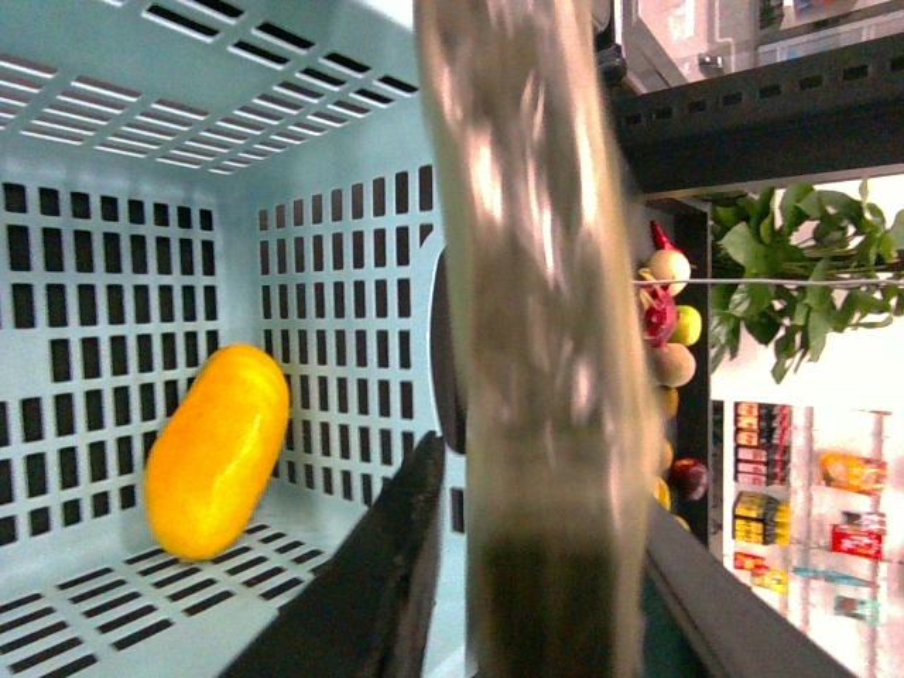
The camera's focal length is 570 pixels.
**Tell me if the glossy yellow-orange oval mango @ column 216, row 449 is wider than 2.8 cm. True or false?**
True.

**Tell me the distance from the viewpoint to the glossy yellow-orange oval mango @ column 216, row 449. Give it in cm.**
Close to 29.1 cm.

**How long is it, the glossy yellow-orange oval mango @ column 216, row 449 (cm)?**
Best guess, 11.3 cm.

